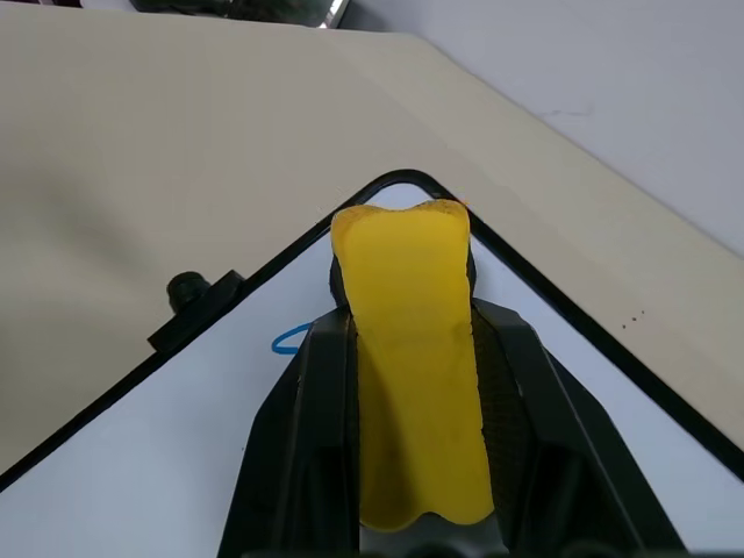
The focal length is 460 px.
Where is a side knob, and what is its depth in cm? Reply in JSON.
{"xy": [192, 291], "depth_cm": 13.8}
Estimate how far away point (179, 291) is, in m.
0.138
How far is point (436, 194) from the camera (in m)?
0.135
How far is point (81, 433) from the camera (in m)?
0.127
